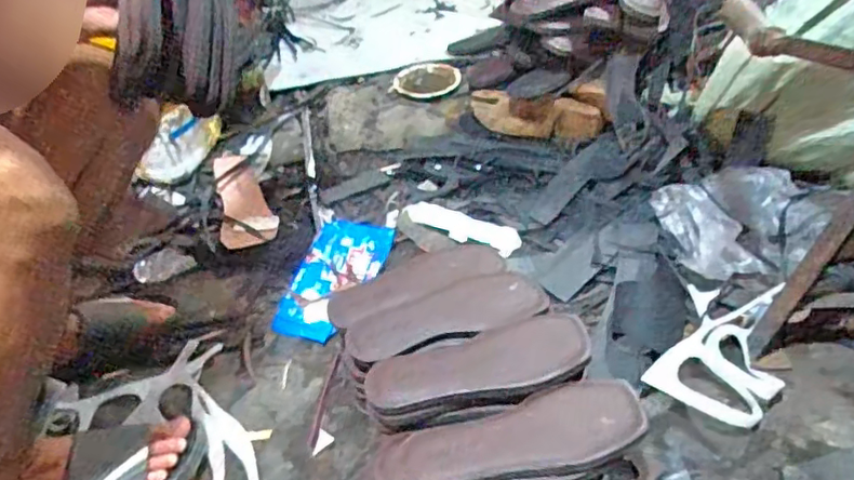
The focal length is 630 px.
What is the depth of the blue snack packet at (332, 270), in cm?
94.4
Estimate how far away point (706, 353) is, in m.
0.740
